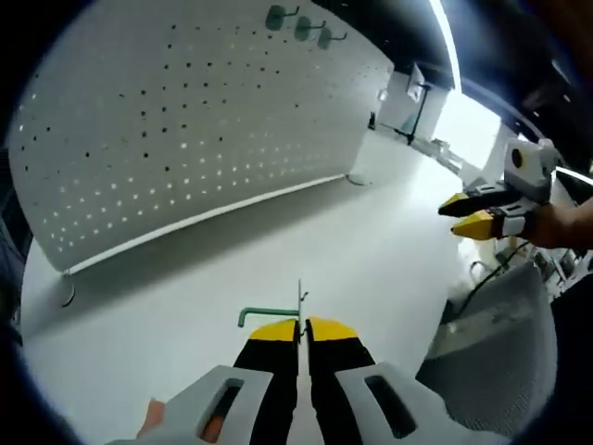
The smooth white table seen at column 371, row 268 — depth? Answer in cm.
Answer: 28.7 cm
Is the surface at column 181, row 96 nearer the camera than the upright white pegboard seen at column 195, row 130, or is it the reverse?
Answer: The surface at column 181, row 96
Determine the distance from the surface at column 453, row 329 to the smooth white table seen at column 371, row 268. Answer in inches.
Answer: 7.3 in
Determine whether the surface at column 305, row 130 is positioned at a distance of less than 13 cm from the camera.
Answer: No
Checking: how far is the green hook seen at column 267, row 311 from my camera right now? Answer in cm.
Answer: 20.5 cm
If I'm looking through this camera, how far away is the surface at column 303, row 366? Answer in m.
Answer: 0.164 m
